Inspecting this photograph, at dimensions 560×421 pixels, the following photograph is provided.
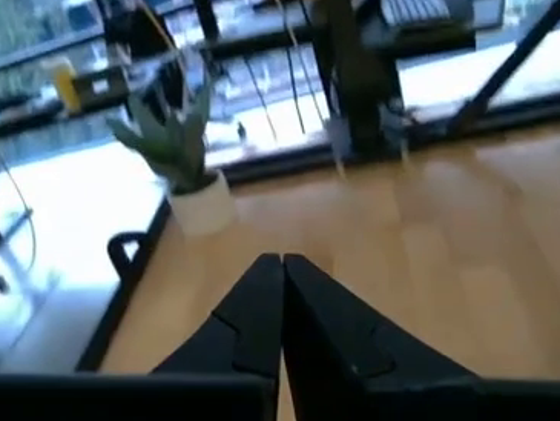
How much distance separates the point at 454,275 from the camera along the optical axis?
58.5cm

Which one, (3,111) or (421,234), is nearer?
(421,234)

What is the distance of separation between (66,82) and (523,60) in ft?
5.958

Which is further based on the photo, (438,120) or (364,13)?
(364,13)

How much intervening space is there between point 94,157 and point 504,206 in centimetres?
358.0

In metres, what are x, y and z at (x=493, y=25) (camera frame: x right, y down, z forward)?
(0.448, -0.392, 1.076)

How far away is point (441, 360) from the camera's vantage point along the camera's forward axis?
6.4 cm

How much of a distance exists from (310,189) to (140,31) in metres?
2.152

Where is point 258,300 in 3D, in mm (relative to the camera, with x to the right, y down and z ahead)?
(-4, 14, 81)

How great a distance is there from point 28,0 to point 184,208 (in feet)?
10.389

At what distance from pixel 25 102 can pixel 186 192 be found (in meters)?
2.029

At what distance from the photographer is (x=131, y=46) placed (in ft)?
8.505

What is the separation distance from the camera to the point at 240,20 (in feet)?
4.718

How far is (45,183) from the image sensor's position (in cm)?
363.4

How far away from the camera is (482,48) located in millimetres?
1096

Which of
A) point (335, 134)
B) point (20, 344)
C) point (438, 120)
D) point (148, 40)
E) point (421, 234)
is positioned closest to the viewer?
point (421, 234)

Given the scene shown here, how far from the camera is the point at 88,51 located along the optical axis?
131.22 inches

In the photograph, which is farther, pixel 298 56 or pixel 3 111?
pixel 3 111

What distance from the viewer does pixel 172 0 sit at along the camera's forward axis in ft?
10.360

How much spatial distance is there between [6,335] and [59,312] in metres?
0.260

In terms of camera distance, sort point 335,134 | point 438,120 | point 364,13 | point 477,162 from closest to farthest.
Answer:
point 477,162 → point 438,120 → point 335,134 → point 364,13

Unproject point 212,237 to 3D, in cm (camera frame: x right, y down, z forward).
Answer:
(-10.9, 4.2, 78.8)

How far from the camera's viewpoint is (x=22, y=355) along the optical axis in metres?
2.067
